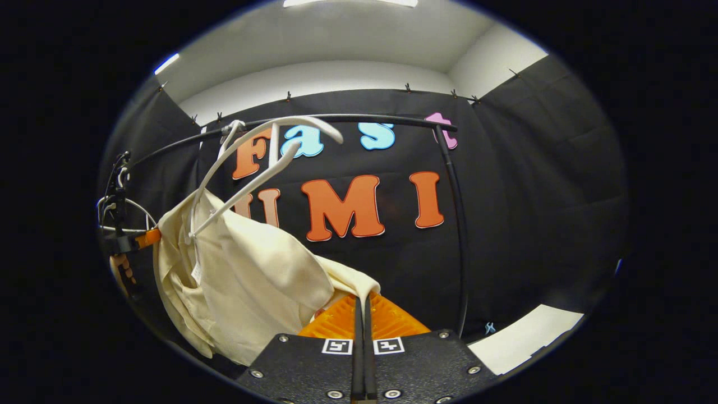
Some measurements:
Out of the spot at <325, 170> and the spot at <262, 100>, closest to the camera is the spot at <325, 170>.
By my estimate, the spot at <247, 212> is 85 cm from the camera.
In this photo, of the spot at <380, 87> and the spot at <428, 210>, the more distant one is the spot at <380, 87>.
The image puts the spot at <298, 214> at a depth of 84 cm.
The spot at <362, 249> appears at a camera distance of 81 cm.
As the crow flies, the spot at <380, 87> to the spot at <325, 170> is 91 cm.
